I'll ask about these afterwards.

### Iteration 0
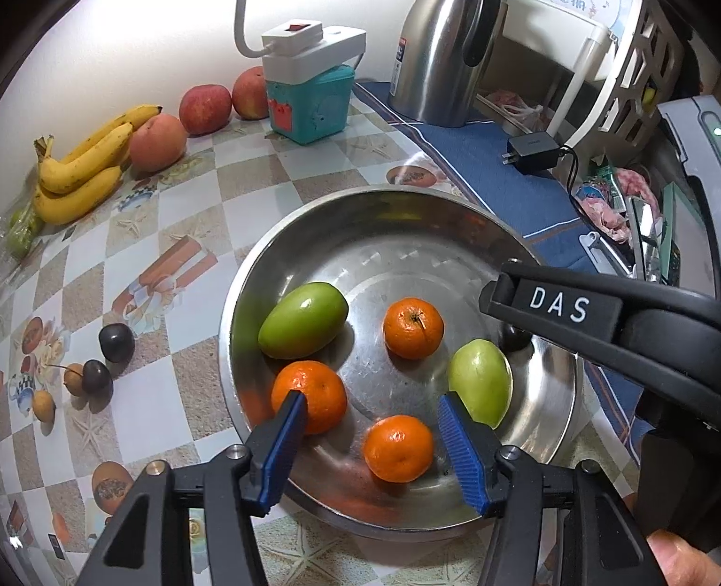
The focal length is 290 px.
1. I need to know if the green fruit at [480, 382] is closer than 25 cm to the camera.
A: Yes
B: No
A
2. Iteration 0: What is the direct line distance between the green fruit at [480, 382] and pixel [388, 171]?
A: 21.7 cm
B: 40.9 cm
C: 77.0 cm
A
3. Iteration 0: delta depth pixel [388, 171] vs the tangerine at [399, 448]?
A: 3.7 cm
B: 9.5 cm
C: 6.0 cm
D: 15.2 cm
D

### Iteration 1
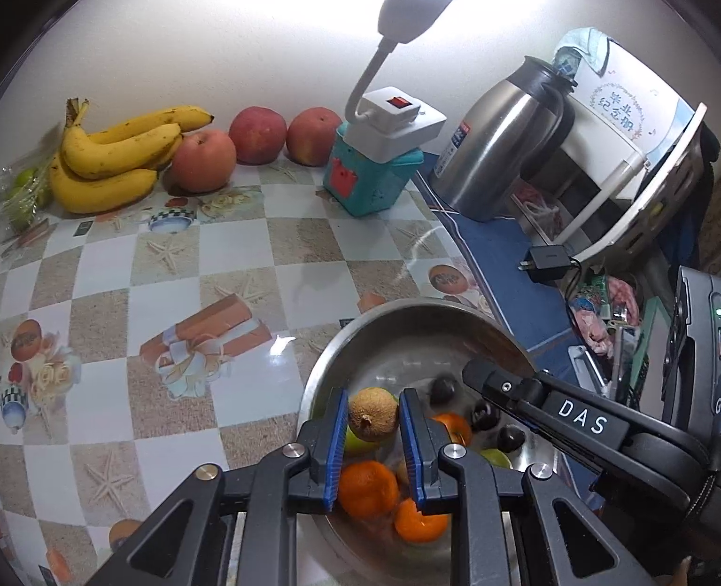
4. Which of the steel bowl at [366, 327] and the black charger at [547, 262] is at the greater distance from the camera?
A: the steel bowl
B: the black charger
B
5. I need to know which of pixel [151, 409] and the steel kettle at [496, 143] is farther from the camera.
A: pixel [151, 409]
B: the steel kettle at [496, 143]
B

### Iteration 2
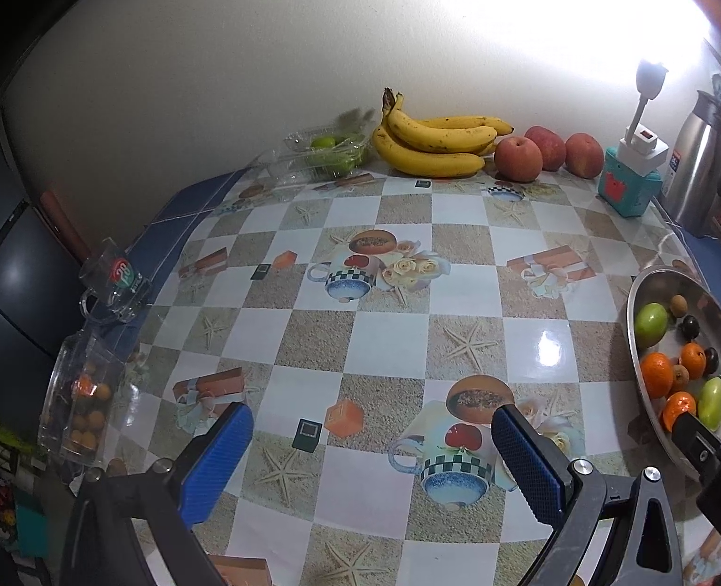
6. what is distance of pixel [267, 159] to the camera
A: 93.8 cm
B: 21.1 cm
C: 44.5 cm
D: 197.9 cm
C
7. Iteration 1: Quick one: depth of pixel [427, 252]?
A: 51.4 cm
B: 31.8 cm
B
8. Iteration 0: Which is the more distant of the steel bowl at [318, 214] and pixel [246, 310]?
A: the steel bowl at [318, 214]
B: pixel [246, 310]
A
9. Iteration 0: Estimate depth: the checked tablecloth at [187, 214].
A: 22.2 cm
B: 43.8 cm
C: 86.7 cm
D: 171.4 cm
A
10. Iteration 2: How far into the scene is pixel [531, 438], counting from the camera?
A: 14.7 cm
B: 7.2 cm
B
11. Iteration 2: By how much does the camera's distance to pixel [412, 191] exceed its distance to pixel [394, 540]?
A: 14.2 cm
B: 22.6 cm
B
